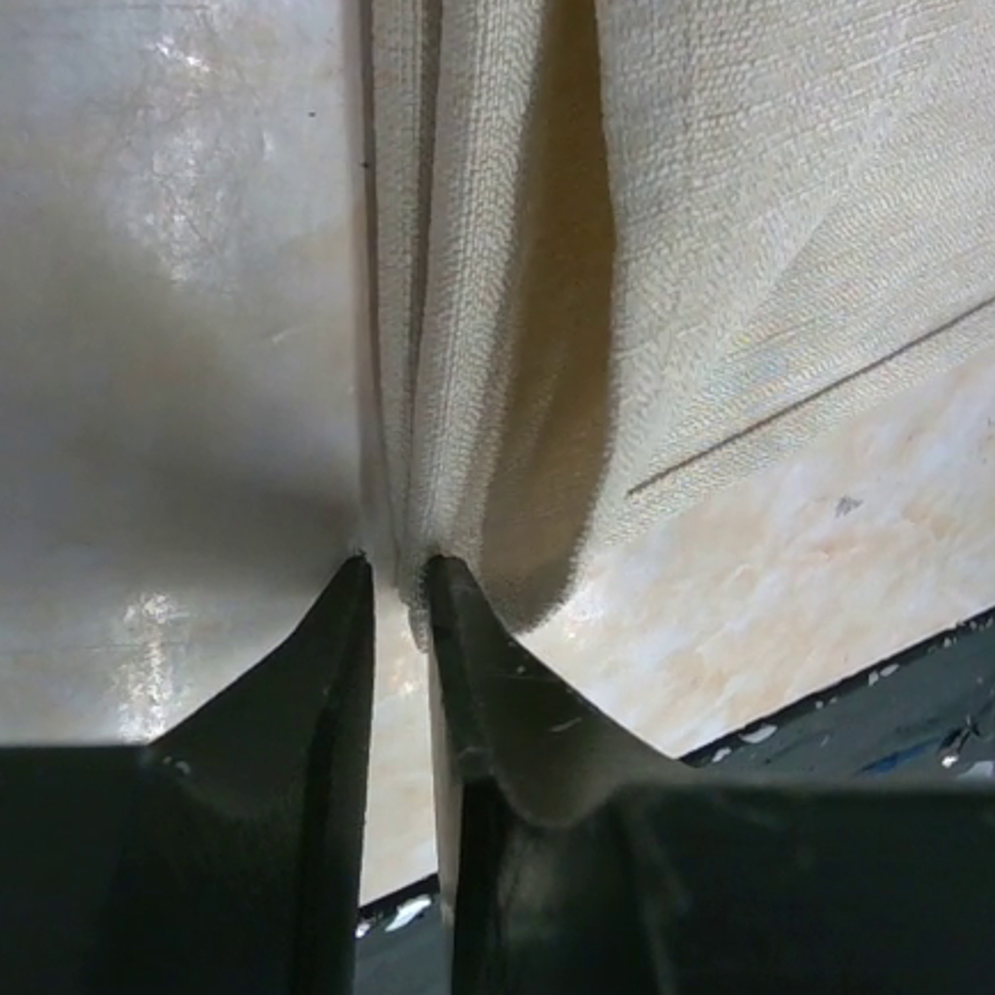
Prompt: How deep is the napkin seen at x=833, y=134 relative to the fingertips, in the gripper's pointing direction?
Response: Roughly 0.055 m.

